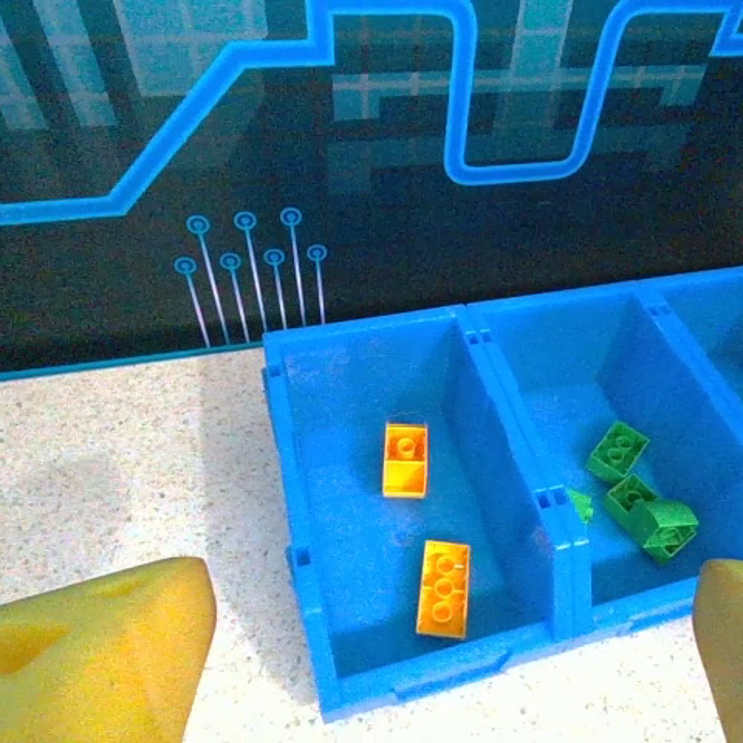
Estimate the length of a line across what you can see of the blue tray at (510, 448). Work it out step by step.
Physical size ~ 24.8 cm
Edges: (563, 293), (637, 628)
Size in pixels = sqrt((637 - 563)**2 + (628 - 293)**2) = 343 px
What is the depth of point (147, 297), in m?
0.52
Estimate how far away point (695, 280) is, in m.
0.51
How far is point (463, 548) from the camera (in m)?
0.43
